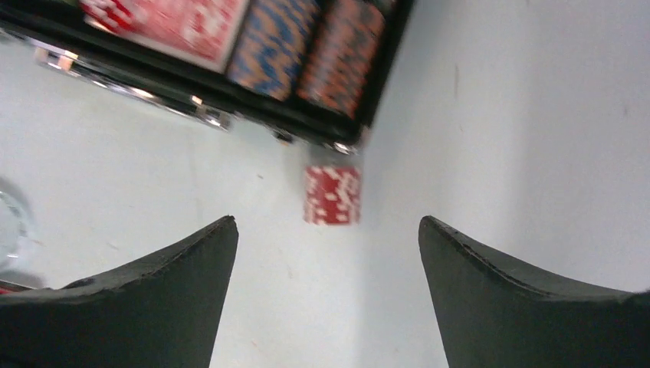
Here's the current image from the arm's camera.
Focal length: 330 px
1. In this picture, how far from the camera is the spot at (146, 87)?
0.218 m
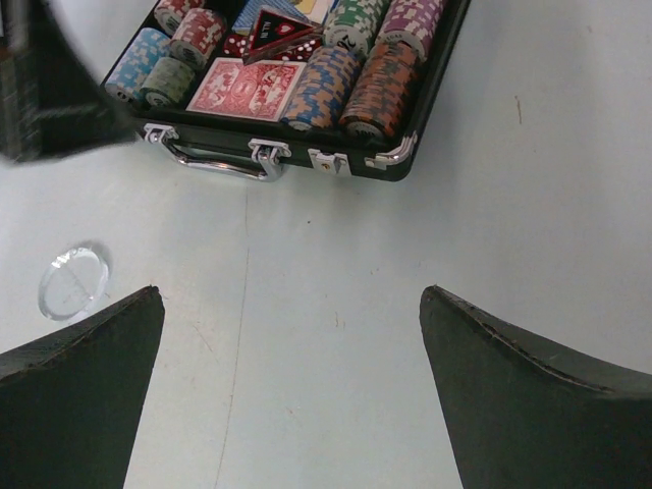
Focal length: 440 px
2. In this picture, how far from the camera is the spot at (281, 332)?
0.290 m
